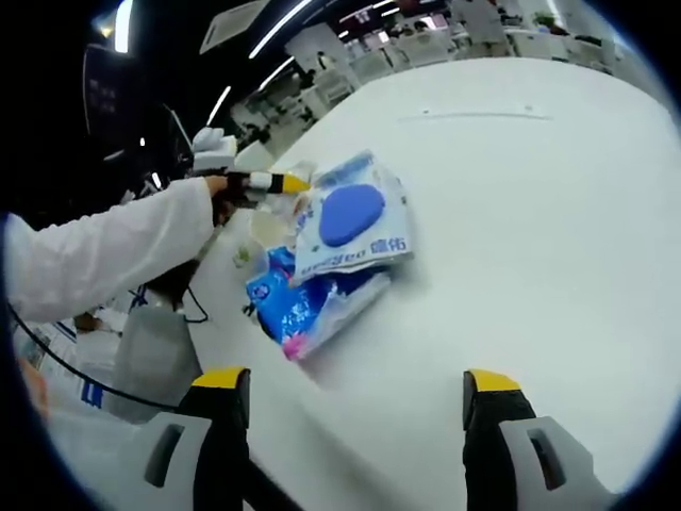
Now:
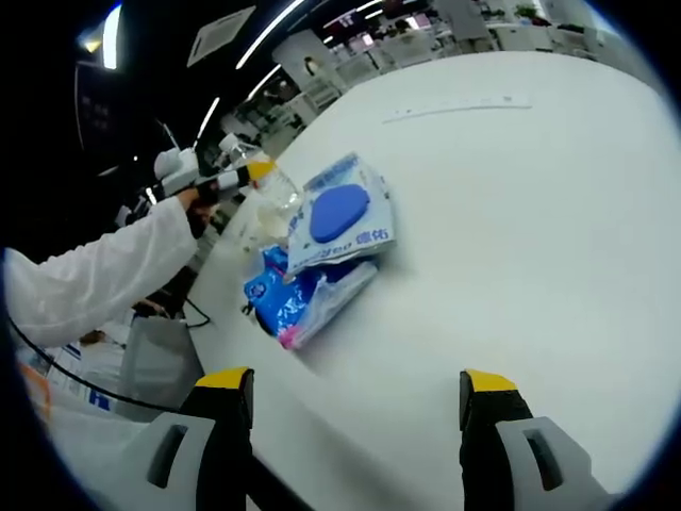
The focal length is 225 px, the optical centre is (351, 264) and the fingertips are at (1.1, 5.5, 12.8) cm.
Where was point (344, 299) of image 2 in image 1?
[354, 311]
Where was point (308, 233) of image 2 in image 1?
[317, 234]
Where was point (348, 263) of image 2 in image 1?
[361, 273]
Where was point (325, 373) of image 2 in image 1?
[330, 385]
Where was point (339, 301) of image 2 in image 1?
[349, 313]
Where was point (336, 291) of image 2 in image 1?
[347, 303]
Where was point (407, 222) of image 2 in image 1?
[423, 229]
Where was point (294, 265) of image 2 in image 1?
[302, 271]
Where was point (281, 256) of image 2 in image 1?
[288, 257]
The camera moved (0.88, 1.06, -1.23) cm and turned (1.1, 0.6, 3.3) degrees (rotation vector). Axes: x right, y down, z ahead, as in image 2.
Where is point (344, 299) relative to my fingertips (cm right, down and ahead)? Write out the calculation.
In image 1: (354, 311)
Lens distortion: small
With the camera's turn undone = (354, 311) rotated by (-1.1, -0.6, -3.3) degrees = (354, 315)
Parallax in y = 315 − 299 = 16 px
Pixels from centre = 315 − 264 = 51 px
Depth = (focal length × move down − pixels from centre × move ahead) ÷ parallax = (225 × 1.06 − 51 × (-1.23)) ÷ 16 = (238.5 − (-62.73)) ÷ 16 = 301.23 ÷ 16 = 18.8 cm
Right of the camera = (x − centre x) × depth ÷ focal length = (344 − 351) × 18.8 ÷ 225 = -0.6 cm
Down from the camera = (y − centre y) × depth ÷ focal length = (299 − 264) × 18.8 ÷ 225 = 2.9 cm
Offset = (right, down, depth) − fingertips = (-0.6, 2.9, 18.8) − (1.1, 5.5, 12.8) = (-1.7, -2.6, 6.0) cm
Would closing now pinch that exact spot? no
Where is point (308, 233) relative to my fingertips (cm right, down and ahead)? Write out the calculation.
In image 1: (317, 234)
Lens distortion: small
With the camera's turn undone = (317, 234) rotated by (-1.1, -0.6, -3.3) degrees = (313, 240)
Parallax in y = 240 − 233 = 7 px, too small to triangulate
Estimated depth ≈ 25.8 cm
Right of the camera ≈ -5.1 cm
Down from the camera ≈ -3.6 cm
Offset = (right, down, depth) − fingertips = (-5.1, -3.6, 25.8) − (1.1, 5.5, 12.8) = (-6.2, -9.1, 13.0) cm
Would closing now pinch that exact spot? no
